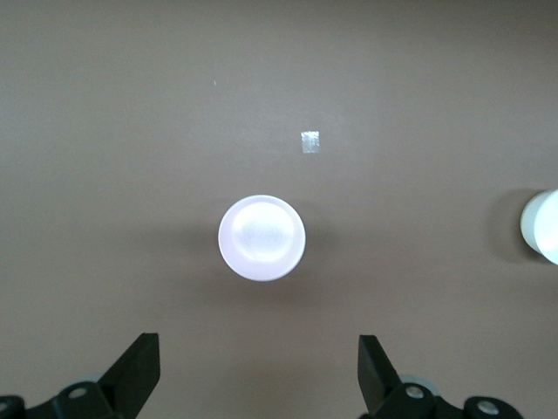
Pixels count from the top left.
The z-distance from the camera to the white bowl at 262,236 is 20.1 in.
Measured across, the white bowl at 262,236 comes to 4.9 in.
